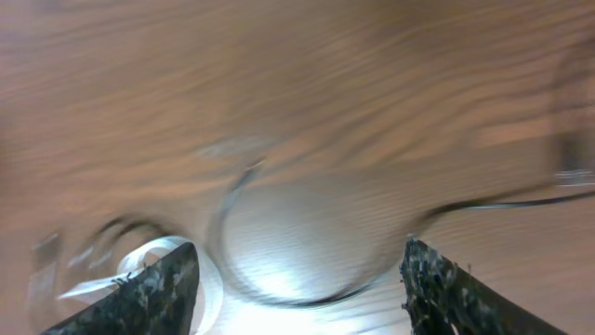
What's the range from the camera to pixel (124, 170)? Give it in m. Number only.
0.345
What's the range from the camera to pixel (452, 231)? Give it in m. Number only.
0.283
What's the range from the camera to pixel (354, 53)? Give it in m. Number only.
0.293
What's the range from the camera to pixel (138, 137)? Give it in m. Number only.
0.340
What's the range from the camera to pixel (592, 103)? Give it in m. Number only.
0.258
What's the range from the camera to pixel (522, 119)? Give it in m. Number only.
0.269
